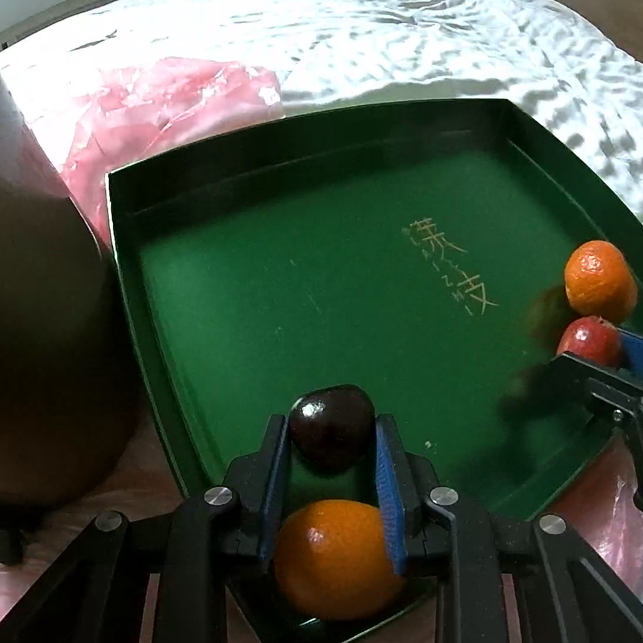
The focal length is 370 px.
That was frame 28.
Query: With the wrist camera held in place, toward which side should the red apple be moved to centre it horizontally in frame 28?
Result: left
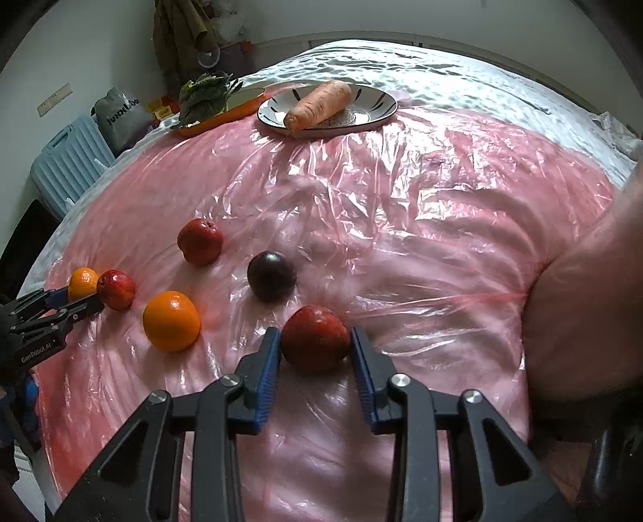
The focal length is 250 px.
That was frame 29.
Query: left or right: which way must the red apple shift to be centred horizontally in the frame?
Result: right
